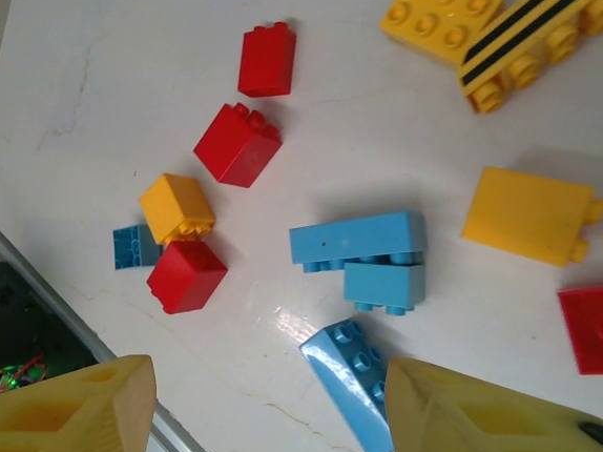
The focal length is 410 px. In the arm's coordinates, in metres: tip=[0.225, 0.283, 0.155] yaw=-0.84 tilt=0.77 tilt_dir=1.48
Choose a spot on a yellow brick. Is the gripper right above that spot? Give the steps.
Yellow brick: pixel (522, 213)
Where the gripper would land: (422, 311)
Offset right in the image ≈ 0.046 m
Offset up in the image ≈ 0.044 m
Image right, in the arm's axes = (cos(yaw), sin(yaw)) = (cos(-0.84), sin(-0.84)) = (0.667, -0.745)
Image up, in the arm's axes = (-sin(yaw), cos(yaw)) = (0.745, 0.667)
Move = offset right * image right + offset up * image up = 0.046 * (0.667, -0.745) + 0.044 * (0.745, 0.667) = (0.063, -0.005) m
New position = tip + move = (0.225, 0.283) + (0.063, -0.005) = (0.288, 0.278) m
Distance to move = sqrt(0.063^2 + (-0.005)^2) = 0.063 m
Lined up (within 0.02 m)? 0.063 >= 0.02, so no
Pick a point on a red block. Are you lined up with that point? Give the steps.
Red block: pixel (188, 271)
Where the gripper would land: (422, 311)
Offset right in the image ≈ -0.136 m
Offset up in the image ≈ 0.019 m
Image right, in the arm's axes = (cos(yaw), sin(yaw)) = (cos(-0.84), sin(-0.84)) = (0.667, -0.745)
Image up, in the arm's axes = (-sin(yaw), cos(yaw)) = (0.745, 0.667)
Move = offset right * image right + offset up * image up = -0.136 * (0.667, -0.745) + 0.019 * (0.745, 0.667) = (-0.077, 0.114) m
New position = tip + move = (0.225, 0.283) + (-0.077, 0.114) = (0.148, 0.397) m
Distance to move = sqrt((-0.077)^2 + 0.114^2) = 0.138 m
Lined up (within 0.02 m)? 0.138 >= 0.02, so no
